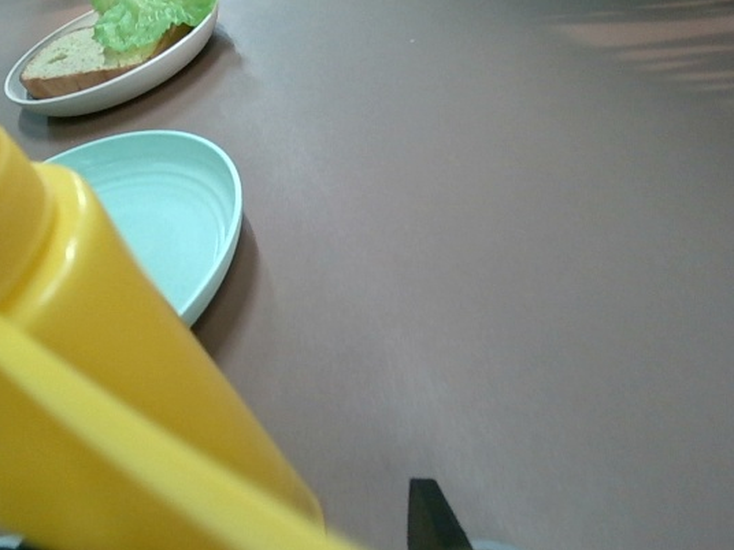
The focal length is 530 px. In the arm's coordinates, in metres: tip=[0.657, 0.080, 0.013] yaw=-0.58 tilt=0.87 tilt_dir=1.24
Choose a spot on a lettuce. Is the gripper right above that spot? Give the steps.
Lettuce: pixel (138, 7)
Going straight down, the gripper lands at: (278, 505)
Error right in the picture ≈ -0.109 m
Error up in the picture ≈ 0.396 m
Picture right, in the arm's axes = (cos(yaw), sin(yaw)) = (cos(-0.58), sin(-0.58)) = (0.836, -0.548)
Picture up, in the arm's axes = (-sin(yaw), cos(yaw)) = (0.548, 0.836)
Move = error right * picture right + error up * picture up = -0.109 * (0.836, -0.548) + 0.396 * (0.548, 0.836) = (0.126, 0.391) m
New position = tip + move = (0.657, 0.080) + (0.126, 0.391) = (0.783, 0.471) m
Length of the move = sqrt(0.126^2 + 0.391^2) = 0.411 m
Lined up (within 0.02 m)? 0.411 >= 0.02, so no
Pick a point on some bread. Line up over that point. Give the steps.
Bread: pixel (71, 63)
Going straight down, the gripper lands at: (278, 505)
Error right in the picture ≈ -0.179 m
Error up in the picture ≈ 0.379 m
Picture right, in the arm's axes = (cos(yaw), sin(yaw)) = (cos(-0.58), sin(-0.58)) = (0.836, -0.548)
Picture up, in the arm's axes = (-sin(yaw), cos(yaw)) = (0.548, 0.836)
Move = error right * picture right + error up * picture up = -0.179 * (0.836, -0.548) + 0.379 * (0.548, 0.836) = (0.058, 0.415) m
New position = tip + move = (0.657, 0.080) + (0.058, 0.415) = (0.715, 0.495) m
Length of the move = sqrt(0.058^2 + 0.415^2) = 0.419 m
Lined up before the move (within 0.02 m)? 0.419 >= 0.02, so no
